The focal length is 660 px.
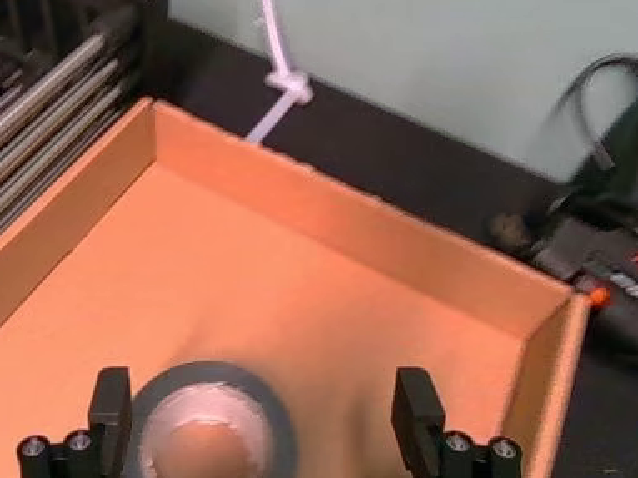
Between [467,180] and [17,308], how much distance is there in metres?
0.22

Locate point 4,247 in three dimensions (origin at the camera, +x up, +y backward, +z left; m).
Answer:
(-0.003, -0.231, 0.116)

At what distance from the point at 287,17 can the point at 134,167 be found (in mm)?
133

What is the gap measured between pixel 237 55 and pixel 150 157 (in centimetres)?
10.2

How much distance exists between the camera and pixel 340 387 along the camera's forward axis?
26.3cm

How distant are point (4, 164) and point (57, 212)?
0.03 metres

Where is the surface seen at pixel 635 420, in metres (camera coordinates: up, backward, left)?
(-0.070, -0.276, -0.122)

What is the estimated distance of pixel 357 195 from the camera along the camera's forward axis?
27.4 cm

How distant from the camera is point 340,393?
0.26 m

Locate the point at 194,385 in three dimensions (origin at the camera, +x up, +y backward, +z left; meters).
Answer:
(-0.050, -0.226, 0.043)

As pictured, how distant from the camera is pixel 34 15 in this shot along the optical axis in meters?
0.32

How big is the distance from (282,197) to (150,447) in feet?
0.40

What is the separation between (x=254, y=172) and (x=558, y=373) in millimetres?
144

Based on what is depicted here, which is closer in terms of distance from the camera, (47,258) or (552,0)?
(47,258)

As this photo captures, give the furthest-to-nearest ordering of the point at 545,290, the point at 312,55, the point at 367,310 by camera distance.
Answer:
the point at 312,55
the point at 367,310
the point at 545,290

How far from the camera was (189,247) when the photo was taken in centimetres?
29.1

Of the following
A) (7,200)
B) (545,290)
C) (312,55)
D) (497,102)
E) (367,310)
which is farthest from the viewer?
(312,55)

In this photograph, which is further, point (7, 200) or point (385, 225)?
point (385, 225)

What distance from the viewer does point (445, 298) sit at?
0.29m

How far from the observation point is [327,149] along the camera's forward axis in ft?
1.12

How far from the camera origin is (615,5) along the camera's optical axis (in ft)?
0.94

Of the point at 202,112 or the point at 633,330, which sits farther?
the point at 202,112

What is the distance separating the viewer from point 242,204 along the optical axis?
0.31 m
